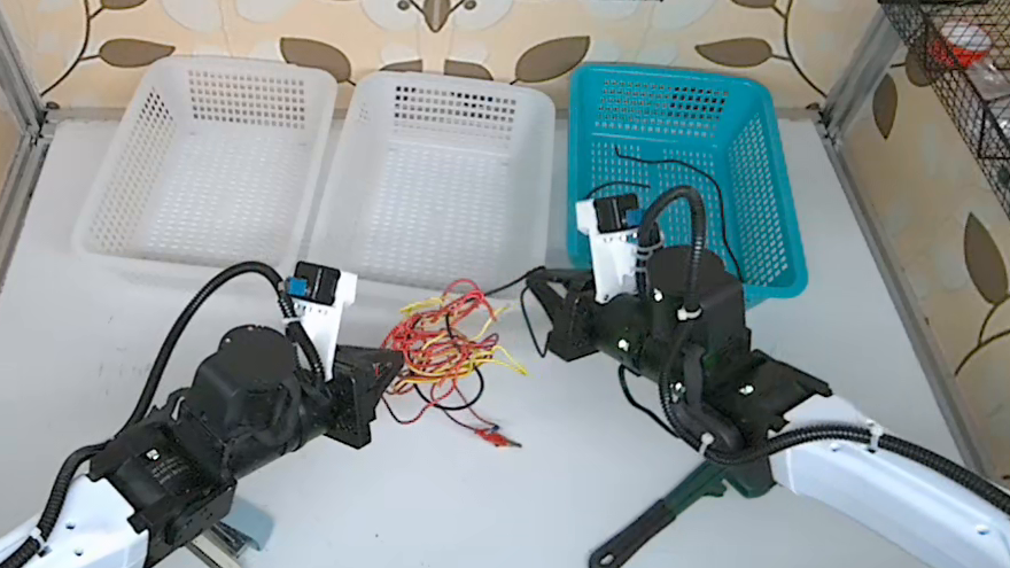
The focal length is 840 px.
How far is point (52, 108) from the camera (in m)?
1.272
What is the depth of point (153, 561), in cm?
56.6
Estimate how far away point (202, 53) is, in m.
1.182
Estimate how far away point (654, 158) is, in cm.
117.3
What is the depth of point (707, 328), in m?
0.614
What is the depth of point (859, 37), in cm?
115.6
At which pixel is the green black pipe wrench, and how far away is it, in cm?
(692, 490), 86.5 cm
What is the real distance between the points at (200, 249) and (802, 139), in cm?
85.9
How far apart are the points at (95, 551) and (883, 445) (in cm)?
49.5
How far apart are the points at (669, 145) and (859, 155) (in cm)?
29.5
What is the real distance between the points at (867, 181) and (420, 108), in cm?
64.9
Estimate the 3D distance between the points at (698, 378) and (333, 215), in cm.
47.9
